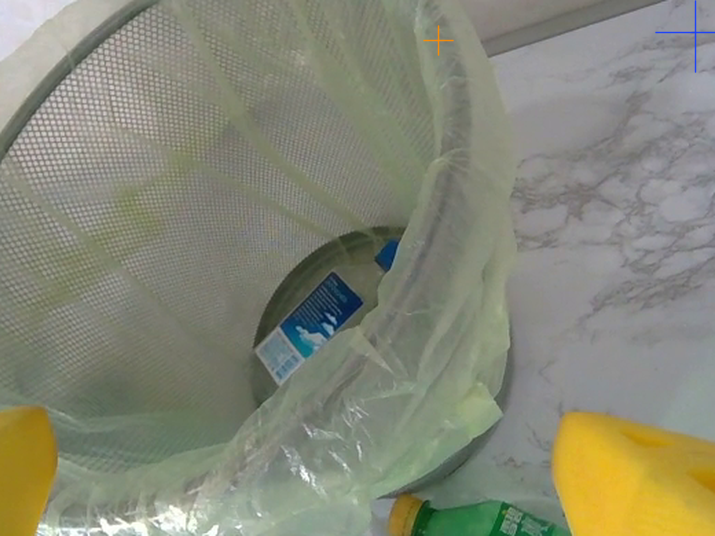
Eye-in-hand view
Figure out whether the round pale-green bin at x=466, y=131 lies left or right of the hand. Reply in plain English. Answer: With respect to the fingers, the round pale-green bin at x=466, y=131 is located on the right.
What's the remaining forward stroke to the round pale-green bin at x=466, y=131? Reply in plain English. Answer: Counting only the direction the gripper points, the round pale-green bin at x=466, y=131 is ahead of the jaw tips by 0.090 m.
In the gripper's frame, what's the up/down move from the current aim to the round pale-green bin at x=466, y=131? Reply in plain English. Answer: In tool coordinates, the vertical delta from the gripper's pointing axis to the round pale-green bin at x=466, y=131 is 0.031 m up.
